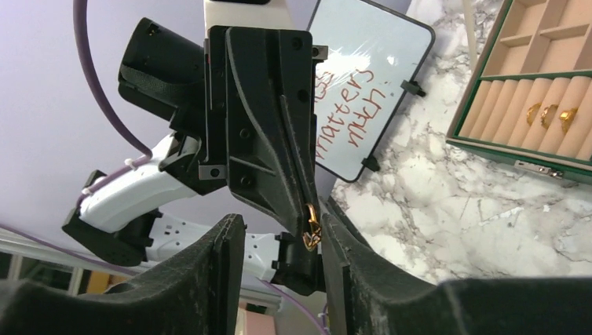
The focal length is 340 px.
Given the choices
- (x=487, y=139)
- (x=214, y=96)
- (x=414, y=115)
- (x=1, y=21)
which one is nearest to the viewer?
(x=214, y=96)

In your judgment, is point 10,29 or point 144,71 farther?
point 10,29

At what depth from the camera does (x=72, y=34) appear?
657 millimetres

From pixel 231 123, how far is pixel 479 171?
0.319 meters

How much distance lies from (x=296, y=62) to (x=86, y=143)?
677mm

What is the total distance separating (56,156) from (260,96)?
0.710 m

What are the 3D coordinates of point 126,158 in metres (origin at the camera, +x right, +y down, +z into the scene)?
(-0.369, -0.020, 0.735)

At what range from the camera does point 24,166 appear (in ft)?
2.298

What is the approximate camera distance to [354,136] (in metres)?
0.629

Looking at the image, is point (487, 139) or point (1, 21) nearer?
point (487, 139)

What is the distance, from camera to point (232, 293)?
0.114 metres

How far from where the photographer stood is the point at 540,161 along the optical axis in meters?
0.268

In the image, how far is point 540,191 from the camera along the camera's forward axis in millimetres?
320

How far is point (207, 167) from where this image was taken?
221mm

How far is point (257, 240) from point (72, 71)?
51.2 centimetres

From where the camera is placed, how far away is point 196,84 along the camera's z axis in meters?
0.270

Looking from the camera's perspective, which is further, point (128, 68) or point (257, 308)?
point (257, 308)

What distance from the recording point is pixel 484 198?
1.246 ft

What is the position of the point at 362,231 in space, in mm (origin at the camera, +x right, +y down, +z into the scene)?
(119, 114, 609)

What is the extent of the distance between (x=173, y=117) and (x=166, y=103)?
15 millimetres

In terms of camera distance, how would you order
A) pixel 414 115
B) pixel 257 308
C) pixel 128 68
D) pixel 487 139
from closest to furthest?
pixel 128 68, pixel 487 139, pixel 414 115, pixel 257 308

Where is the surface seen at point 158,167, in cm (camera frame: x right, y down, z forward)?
(-14.7, 0.0, 36.2)

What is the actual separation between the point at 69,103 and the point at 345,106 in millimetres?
556
